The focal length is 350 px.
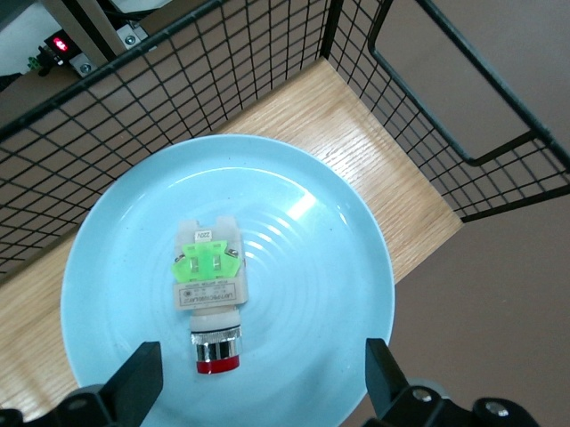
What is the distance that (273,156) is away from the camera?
0.21 metres

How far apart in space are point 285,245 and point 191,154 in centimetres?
8.0

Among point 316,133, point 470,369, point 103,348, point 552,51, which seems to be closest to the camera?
point 103,348

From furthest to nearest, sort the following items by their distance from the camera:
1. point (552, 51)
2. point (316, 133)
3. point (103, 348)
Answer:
point (552, 51), point (316, 133), point (103, 348)

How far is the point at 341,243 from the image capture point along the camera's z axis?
218 millimetres

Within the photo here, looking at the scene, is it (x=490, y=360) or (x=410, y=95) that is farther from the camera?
(x=490, y=360)

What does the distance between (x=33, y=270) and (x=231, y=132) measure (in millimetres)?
147

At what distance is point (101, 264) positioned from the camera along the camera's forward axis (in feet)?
0.66

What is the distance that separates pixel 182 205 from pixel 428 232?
160mm

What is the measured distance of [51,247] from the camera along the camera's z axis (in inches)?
8.21

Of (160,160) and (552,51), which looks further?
(552,51)

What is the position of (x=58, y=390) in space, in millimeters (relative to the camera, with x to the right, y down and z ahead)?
(-132, 100, 197)

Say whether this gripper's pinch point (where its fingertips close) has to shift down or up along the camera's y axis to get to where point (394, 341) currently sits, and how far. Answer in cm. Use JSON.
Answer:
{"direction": "down", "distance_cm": 7.4}

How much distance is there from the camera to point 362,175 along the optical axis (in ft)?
0.76

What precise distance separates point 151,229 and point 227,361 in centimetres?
9.0

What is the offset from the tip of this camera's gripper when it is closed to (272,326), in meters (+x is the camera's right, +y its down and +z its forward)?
(0.001, 0.004, 0.044)

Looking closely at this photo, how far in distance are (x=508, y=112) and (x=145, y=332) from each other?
0.46m

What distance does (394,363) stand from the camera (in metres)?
0.13

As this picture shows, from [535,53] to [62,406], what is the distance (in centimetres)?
57.2

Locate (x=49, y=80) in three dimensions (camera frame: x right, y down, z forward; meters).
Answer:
(-0.270, -0.155, 0.387)

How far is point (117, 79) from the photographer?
0.40 meters

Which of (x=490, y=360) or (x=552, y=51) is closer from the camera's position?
(x=490, y=360)

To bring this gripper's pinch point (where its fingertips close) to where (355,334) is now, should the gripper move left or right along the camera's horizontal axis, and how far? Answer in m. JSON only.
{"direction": "right", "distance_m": 0.051}

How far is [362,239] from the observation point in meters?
0.21

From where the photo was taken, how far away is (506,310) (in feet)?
1.29

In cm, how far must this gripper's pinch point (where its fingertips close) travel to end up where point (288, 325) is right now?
4.7

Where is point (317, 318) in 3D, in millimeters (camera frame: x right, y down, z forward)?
(18, 62, 212)
